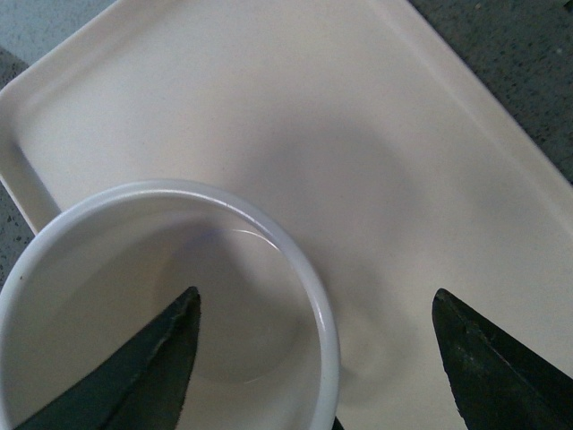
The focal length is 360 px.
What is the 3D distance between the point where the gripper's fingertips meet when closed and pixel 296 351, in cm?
8.2

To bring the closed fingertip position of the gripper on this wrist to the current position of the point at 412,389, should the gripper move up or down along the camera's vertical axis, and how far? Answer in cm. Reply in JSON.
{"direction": "down", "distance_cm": 5.8}

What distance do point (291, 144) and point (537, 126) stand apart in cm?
12.5

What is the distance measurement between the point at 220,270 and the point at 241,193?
0.040 meters

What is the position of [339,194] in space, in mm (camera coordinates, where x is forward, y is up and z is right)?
(180, 12, 27)

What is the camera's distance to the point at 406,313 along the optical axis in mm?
172

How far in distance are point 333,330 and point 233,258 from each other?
0.098 meters

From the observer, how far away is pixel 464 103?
180 mm

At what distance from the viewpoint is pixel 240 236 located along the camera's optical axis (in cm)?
17.9

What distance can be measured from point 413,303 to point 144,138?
0.161 meters

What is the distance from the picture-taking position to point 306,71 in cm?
18.8

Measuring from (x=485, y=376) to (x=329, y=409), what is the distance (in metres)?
0.036

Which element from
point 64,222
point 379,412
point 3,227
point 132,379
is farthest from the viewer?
point 3,227

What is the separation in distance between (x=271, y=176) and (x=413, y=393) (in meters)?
0.125

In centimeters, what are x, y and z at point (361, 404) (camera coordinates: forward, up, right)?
(16.8, -8.8, 3.5)

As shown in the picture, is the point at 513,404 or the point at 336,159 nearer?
the point at 513,404

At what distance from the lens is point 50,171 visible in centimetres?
19.0

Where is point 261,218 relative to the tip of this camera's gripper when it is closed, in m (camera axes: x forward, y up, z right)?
(-0.008, 0.023, -0.014)

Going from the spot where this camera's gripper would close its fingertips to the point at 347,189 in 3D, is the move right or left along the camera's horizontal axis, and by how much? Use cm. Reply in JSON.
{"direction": "right", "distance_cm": 2.3}

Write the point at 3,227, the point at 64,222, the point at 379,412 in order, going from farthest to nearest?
the point at 3,227, the point at 379,412, the point at 64,222

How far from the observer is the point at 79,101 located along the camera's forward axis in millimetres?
193

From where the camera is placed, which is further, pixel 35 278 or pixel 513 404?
pixel 35 278

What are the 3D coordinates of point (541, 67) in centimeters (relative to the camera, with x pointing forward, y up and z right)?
(18.2, 7.8, 13.1)

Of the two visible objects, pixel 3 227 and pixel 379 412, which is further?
pixel 3 227

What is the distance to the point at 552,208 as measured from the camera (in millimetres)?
173

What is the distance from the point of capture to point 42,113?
0.194 metres

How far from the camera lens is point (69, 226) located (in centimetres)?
9.6
